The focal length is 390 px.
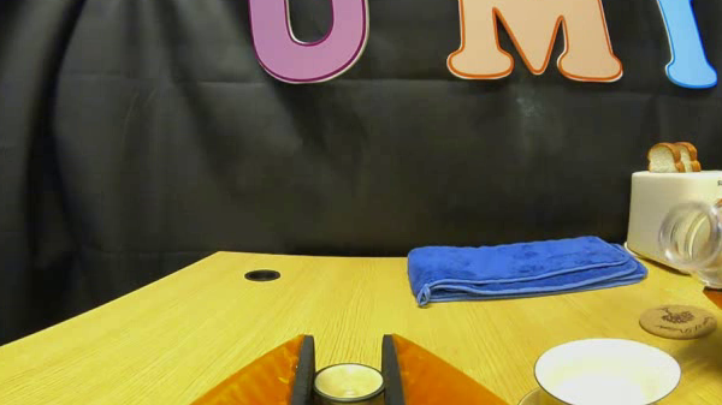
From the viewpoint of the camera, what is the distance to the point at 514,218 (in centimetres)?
64.5

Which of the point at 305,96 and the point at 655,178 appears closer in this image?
the point at 655,178

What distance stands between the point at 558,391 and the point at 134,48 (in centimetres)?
79.2

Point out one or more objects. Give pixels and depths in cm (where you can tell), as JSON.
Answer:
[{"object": "toaster", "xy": [675, 195], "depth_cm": 42.2}, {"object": "coaster", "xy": [678, 320]}, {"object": "teacup lid", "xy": [349, 385]}, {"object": "uncovered teacup", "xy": [607, 375]}, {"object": "blue towel", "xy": [519, 267], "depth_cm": 52.7}]

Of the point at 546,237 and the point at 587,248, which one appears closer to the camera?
the point at 587,248

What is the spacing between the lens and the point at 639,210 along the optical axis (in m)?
0.551

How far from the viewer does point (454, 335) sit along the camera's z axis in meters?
0.361

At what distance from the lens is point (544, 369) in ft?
0.583

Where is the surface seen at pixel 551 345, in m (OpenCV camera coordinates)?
(0.179, 0.157, 0.310)

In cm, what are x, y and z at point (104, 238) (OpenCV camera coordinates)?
(-44.1, 8.1, 55.7)

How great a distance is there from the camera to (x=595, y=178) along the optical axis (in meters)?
0.606

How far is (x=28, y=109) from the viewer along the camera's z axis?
408 mm

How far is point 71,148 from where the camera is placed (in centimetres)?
49.5

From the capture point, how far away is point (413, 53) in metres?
0.614

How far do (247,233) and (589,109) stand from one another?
695 millimetres

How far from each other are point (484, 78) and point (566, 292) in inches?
16.24

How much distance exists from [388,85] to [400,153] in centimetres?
13.5
